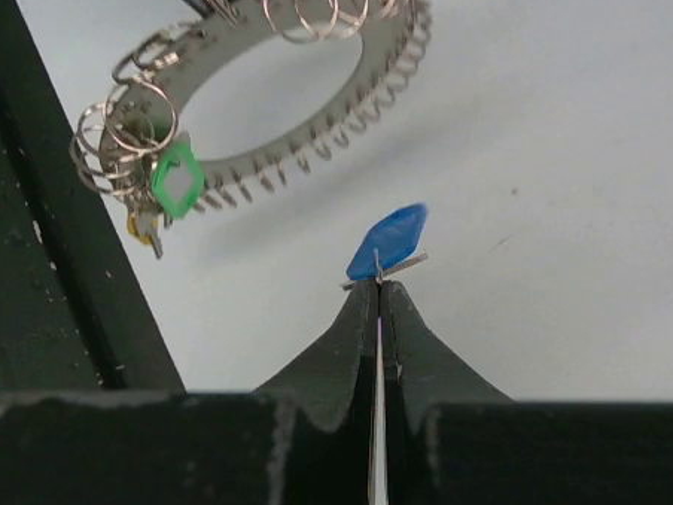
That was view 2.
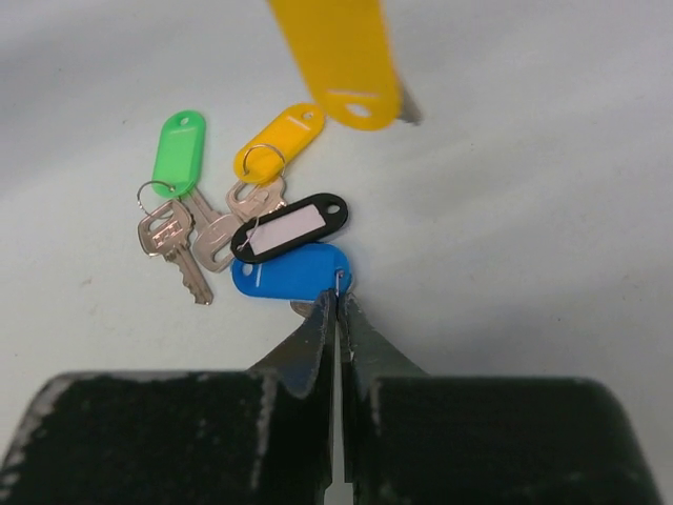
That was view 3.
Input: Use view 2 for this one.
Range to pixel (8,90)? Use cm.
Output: I'd estimate 40.3 cm.
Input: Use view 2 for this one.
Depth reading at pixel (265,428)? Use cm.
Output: About 3.5 cm from the camera.
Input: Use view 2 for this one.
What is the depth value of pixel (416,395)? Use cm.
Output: 7.7 cm or so.
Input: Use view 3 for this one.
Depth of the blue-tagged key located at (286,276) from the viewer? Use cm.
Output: About 15.8 cm from the camera.
